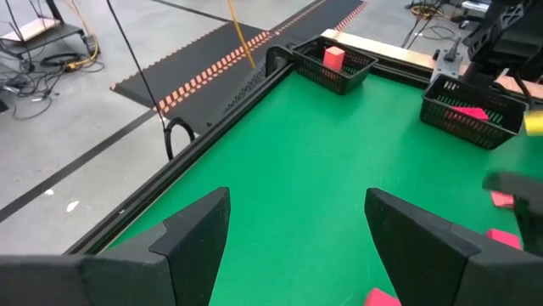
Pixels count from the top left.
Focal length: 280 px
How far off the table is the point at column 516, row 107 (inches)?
1.7 inches
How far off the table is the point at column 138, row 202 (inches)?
0.7 inches
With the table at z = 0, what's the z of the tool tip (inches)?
9.2 inches
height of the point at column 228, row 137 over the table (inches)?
0.0 inches
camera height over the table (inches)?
12.9 inches
